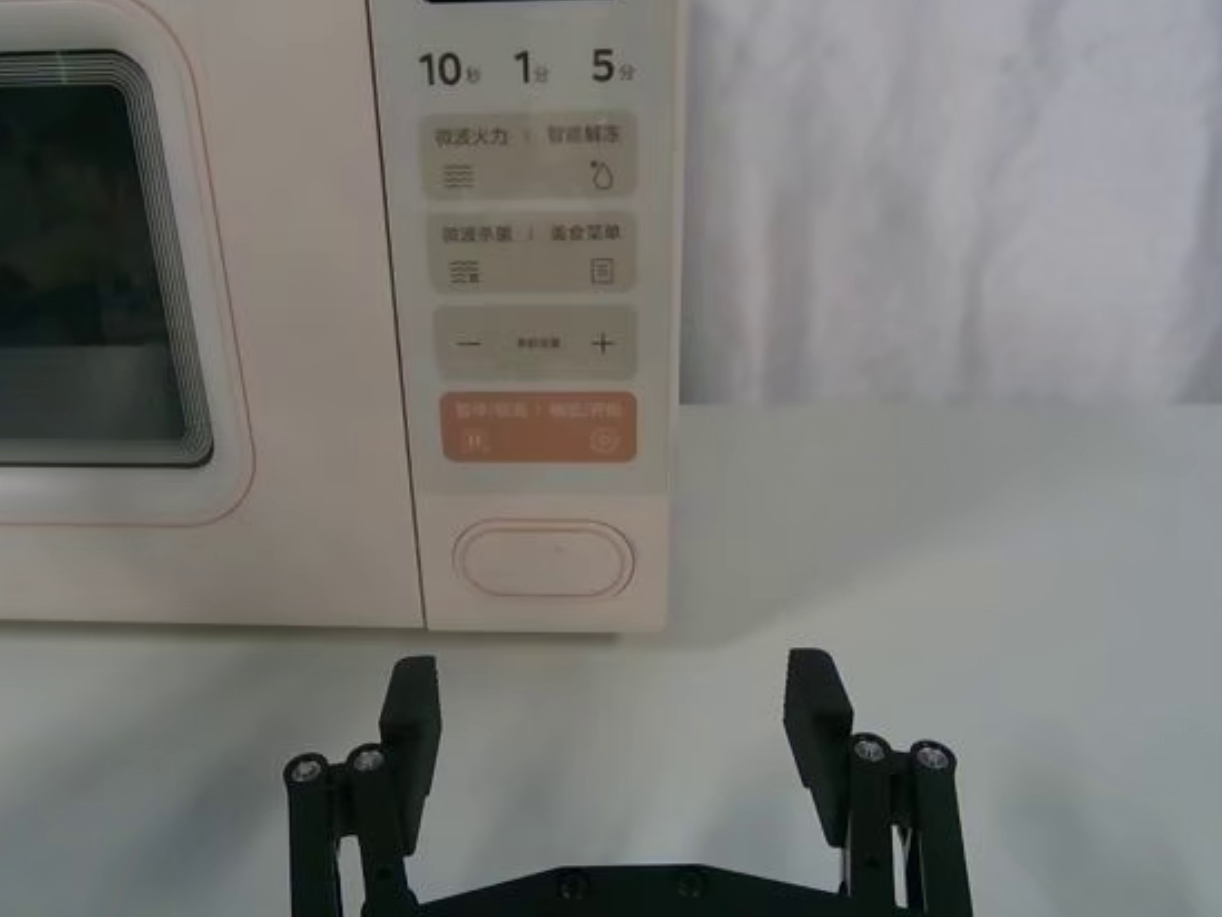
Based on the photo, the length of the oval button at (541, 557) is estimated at 2.2 inches.
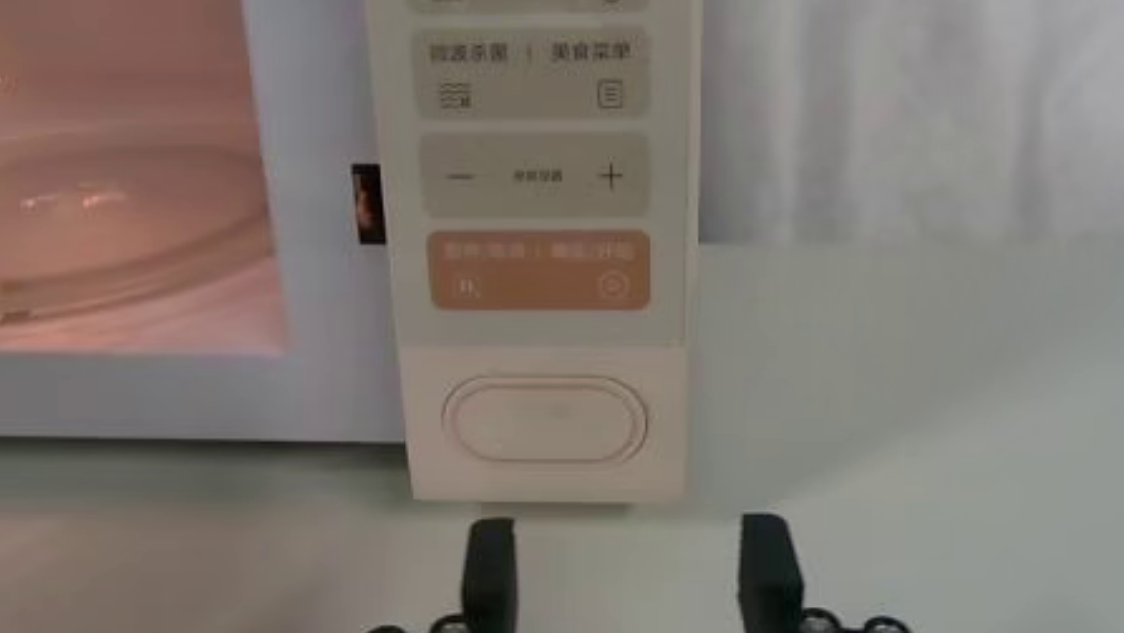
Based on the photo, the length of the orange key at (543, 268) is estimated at 2.3 inches.
